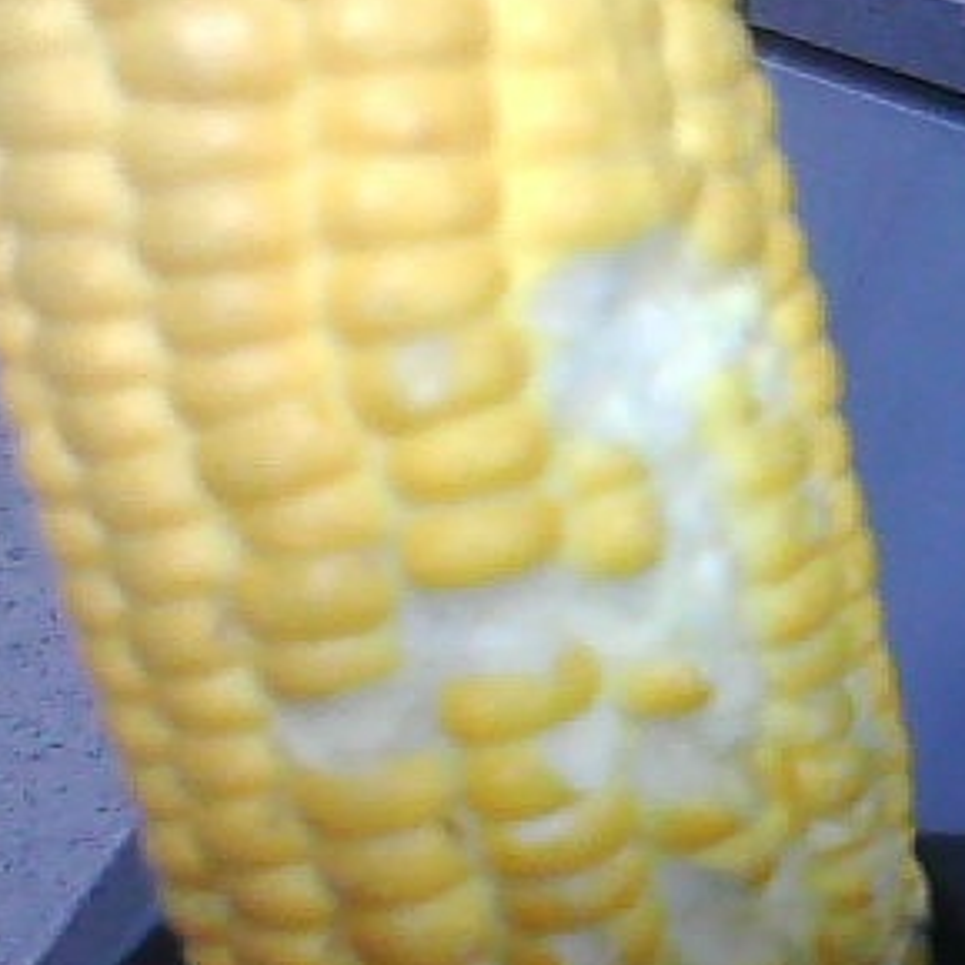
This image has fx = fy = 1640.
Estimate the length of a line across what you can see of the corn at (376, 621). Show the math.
True size ≈ 4.2 cm
Edge pixels: (102, 683), (861, 514)
Size in pixels = sqrt((861 - 102)^2 + (683 - 514)^2) = 778 px
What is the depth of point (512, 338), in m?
0.077
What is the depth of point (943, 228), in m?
0.720
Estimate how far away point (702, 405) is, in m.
0.082
